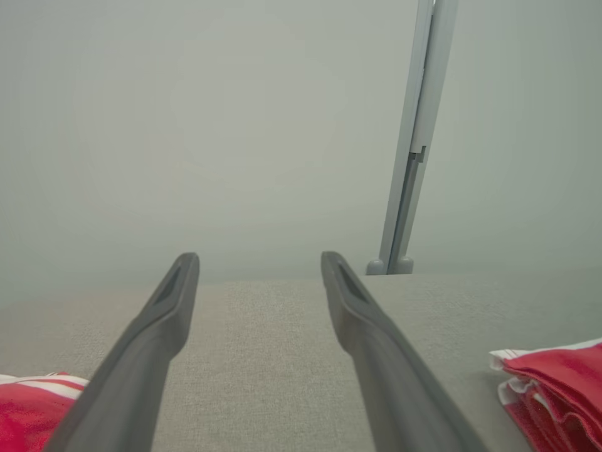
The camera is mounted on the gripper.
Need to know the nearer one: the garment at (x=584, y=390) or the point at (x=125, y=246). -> garment at (x=584, y=390)
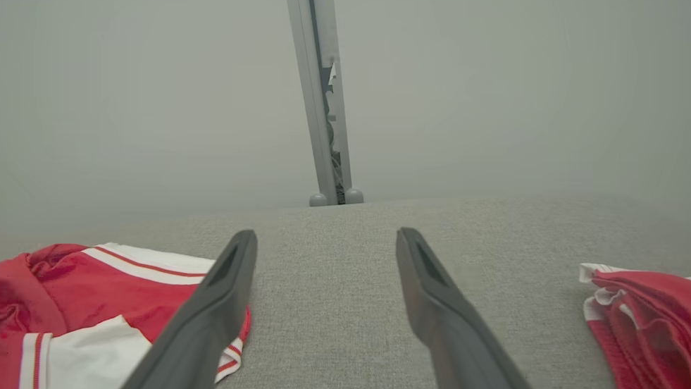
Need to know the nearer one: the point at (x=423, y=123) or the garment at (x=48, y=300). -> garment at (x=48, y=300)
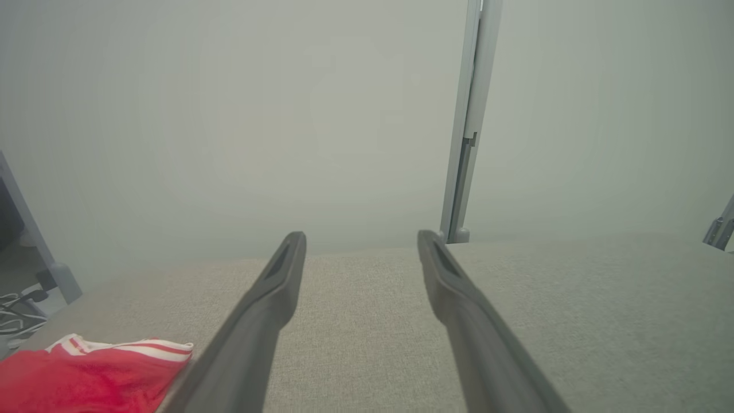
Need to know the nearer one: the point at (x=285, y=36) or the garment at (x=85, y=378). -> garment at (x=85, y=378)
